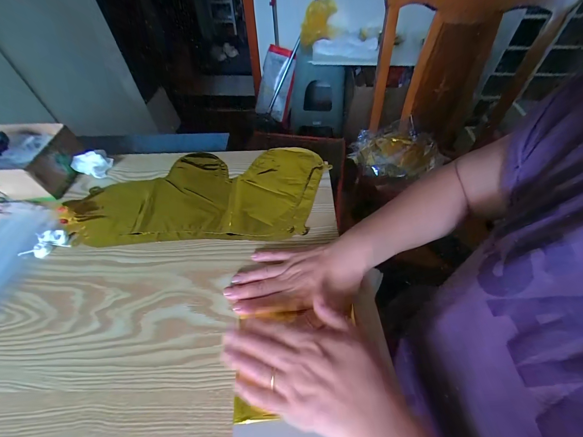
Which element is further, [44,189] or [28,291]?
[44,189]

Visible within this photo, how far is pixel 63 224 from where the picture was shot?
1.322 feet

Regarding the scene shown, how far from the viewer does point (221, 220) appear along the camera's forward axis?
0.403 m

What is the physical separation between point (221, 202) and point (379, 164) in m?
0.571

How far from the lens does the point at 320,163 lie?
478mm

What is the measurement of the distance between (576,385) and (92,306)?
44.9cm

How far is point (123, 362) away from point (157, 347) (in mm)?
36

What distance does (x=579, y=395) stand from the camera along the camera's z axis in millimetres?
140

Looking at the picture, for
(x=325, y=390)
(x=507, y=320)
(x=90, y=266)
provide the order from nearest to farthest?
(x=507, y=320)
(x=325, y=390)
(x=90, y=266)

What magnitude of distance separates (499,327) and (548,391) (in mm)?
42

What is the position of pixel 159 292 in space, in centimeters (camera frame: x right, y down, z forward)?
(-17.2, 9.6, 32.9)

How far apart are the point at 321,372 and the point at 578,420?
15.1cm

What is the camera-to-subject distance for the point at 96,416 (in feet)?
0.822

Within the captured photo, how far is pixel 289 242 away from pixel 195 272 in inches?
5.36

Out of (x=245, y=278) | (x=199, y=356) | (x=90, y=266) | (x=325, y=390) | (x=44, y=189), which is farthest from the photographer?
(x=44, y=189)

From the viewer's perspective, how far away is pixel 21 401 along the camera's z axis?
0.259 meters

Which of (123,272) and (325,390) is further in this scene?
(123,272)

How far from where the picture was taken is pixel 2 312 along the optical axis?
318 mm

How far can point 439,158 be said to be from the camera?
2.733 ft

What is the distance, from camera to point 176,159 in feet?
1.628

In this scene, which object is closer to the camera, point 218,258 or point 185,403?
point 185,403

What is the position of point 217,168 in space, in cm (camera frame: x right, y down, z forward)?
(-13.7, -9.4, 47.4)

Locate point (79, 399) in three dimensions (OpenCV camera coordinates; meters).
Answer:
(-0.216, 0.185, 0.259)
